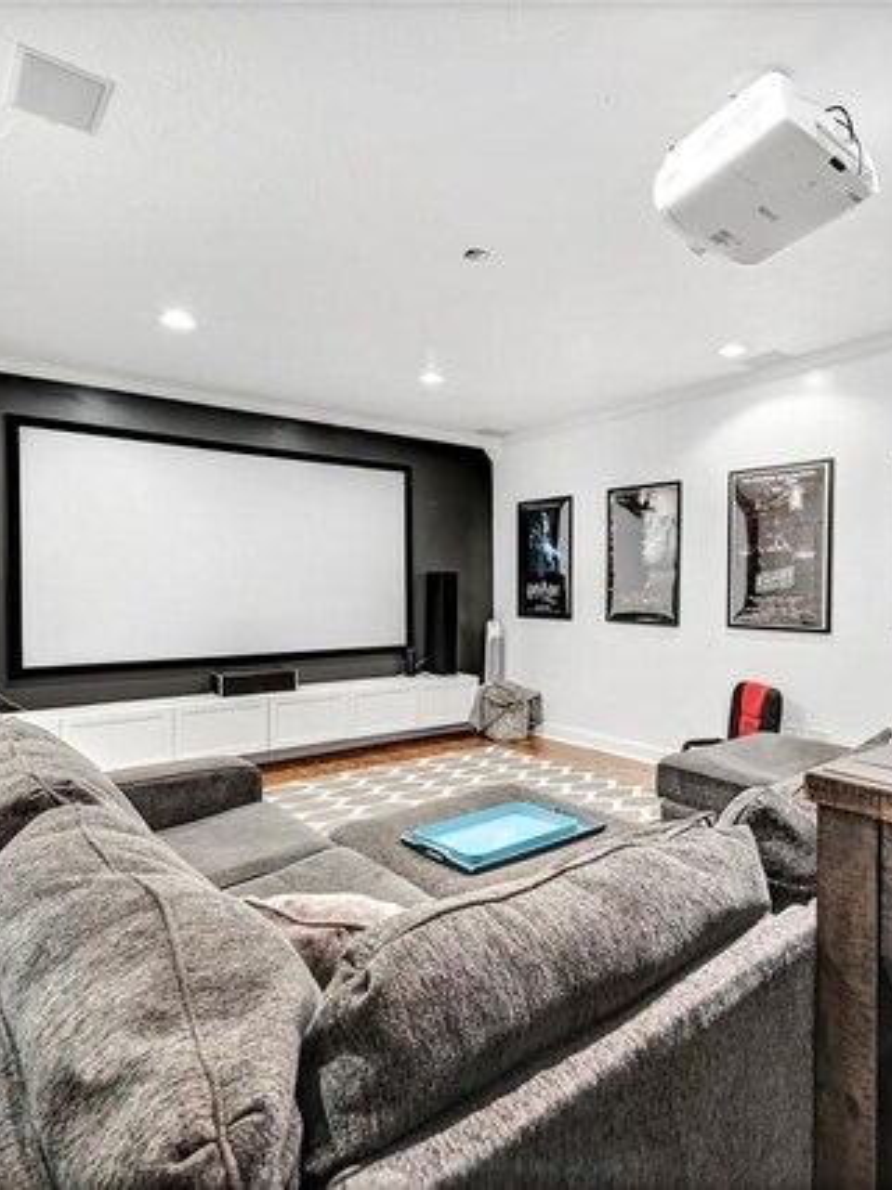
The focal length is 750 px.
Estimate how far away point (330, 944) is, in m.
1.14
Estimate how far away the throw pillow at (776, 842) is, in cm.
143.2
